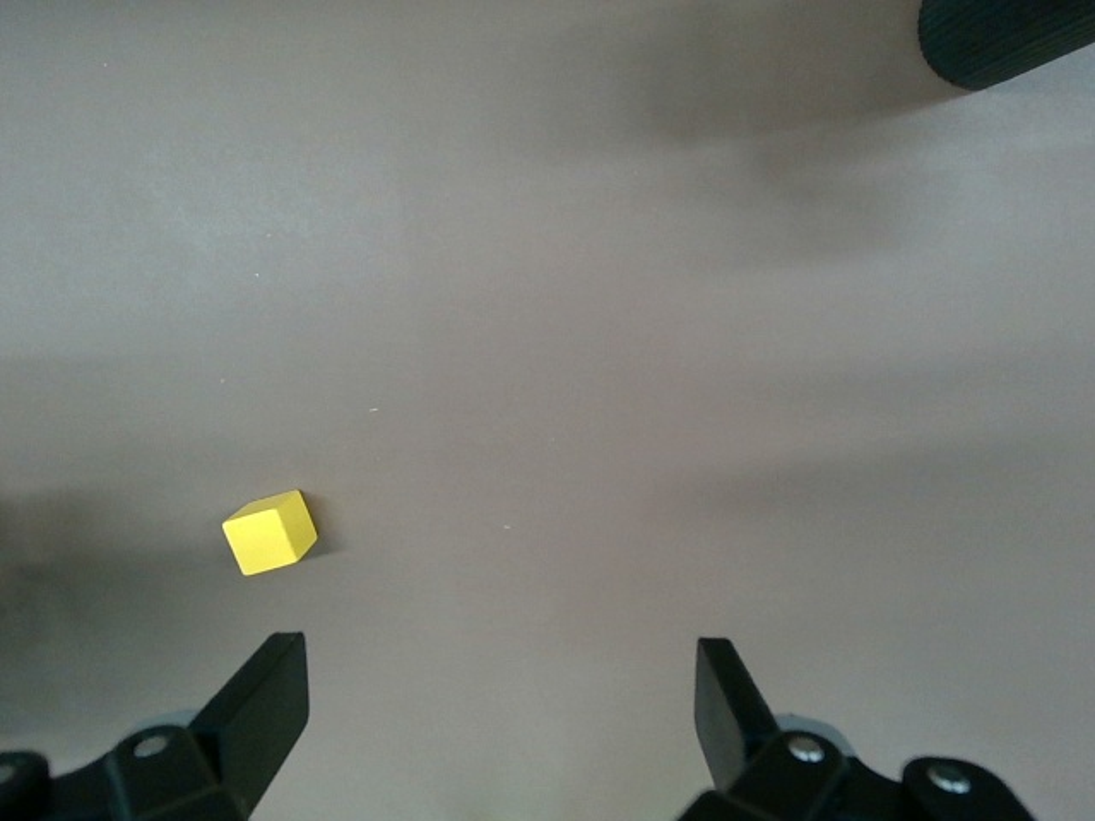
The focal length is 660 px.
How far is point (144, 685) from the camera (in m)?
0.62
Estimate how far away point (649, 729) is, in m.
0.62
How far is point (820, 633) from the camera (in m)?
0.59
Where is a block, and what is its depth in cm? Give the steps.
Pixel: (272, 532)
Opposite edges: (232, 549), (311, 517)
Size in pixels = √((311 - 232)² + (549 - 517)²) = 85 px
Real size ≈ 6.6 cm
Distance from the camera = focal length × real size / size in pixels = 660 × 6.6 / 85 = 51.2 cm
